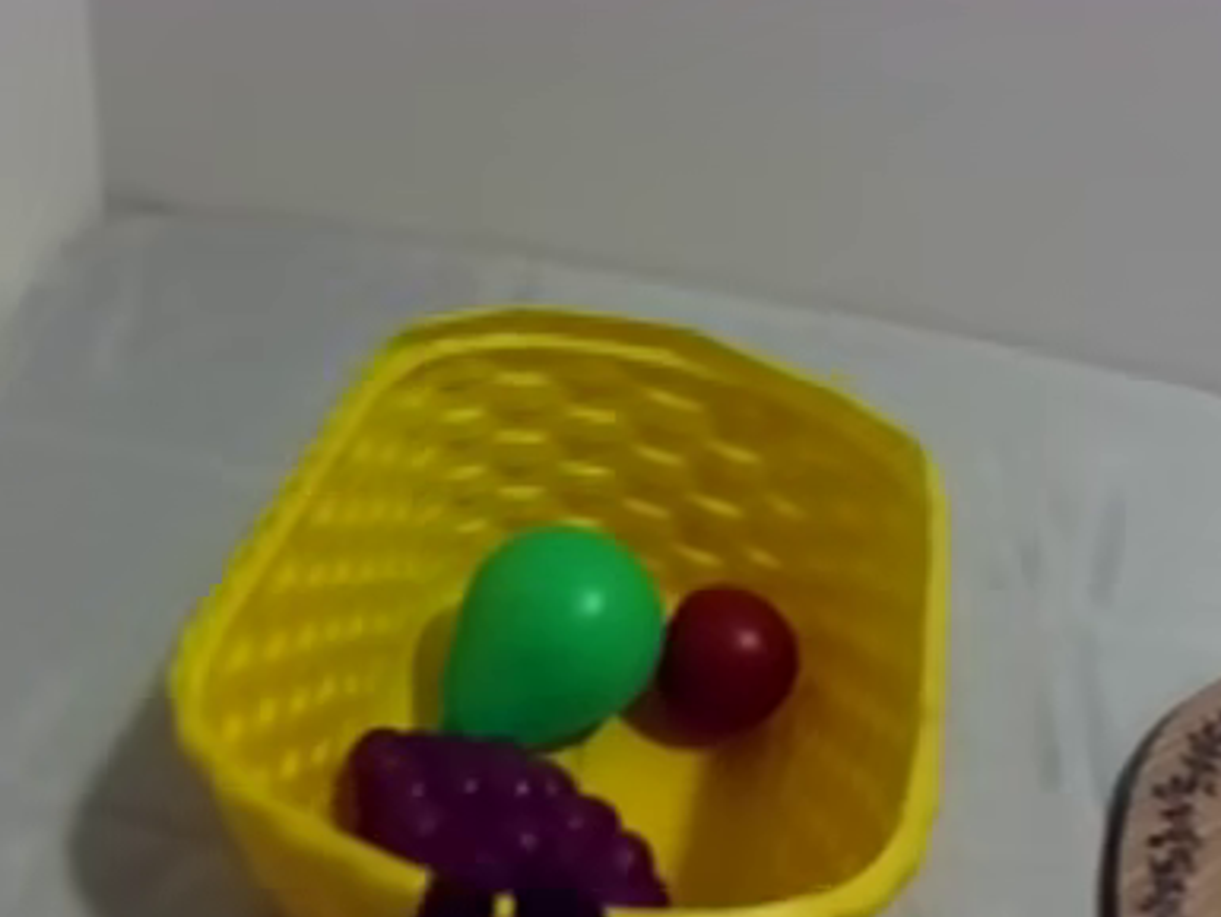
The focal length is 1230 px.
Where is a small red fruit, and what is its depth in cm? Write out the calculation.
Position in the image: (727, 658)
Edge pixels: (727, 588), (727, 734)
Apparent size = 734 − 588 = 146 px
Actual size ≈ 5.0 cm
Distance from the camera = focal length × actual size ÷ apparent size = 1230 × 5.0 ÷ 146 = 42.1 cm
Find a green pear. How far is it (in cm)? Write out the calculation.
Position in the image: (553, 633)
Edge pixels: (458, 615), (656, 659)
Apparent size = √((656 − 458)² + (659 − 615)²) = 203 px
Actual size ≈ 6.8 cm
Distance from the camera = focal length × actual size ÷ apparent size = 1230 × 6.8 ÷ 203 = 41.2 cm
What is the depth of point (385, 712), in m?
0.419
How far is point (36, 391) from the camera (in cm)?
56.5
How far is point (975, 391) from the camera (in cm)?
58.4
